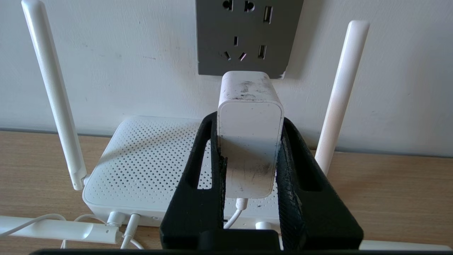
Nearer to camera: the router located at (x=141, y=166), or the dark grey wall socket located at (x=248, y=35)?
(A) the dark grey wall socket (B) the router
A
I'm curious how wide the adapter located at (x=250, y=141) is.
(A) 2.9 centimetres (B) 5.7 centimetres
A
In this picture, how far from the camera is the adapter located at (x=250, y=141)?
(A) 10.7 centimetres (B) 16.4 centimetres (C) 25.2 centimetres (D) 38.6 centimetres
A
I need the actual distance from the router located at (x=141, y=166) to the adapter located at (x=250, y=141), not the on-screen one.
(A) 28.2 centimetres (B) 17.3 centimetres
B
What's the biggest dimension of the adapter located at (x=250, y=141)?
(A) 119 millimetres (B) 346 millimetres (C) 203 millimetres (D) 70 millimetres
D
